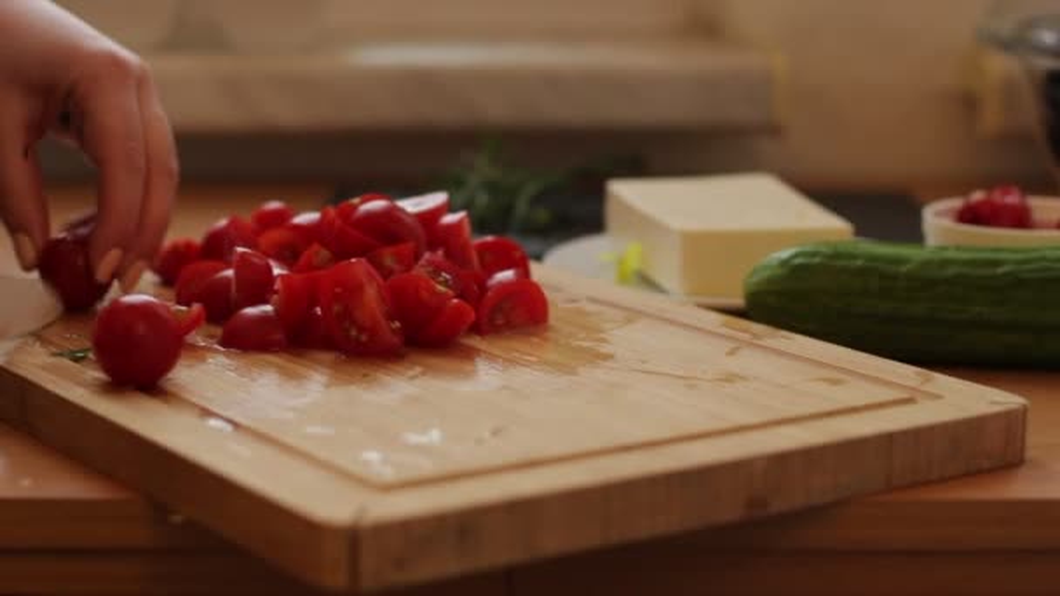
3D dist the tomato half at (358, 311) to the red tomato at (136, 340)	92 mm.
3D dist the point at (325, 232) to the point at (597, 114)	503 mm.
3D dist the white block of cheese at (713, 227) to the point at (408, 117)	414 mm.
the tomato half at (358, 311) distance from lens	978 mm.
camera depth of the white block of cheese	1162 mm.
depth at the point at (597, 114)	1538 mm.
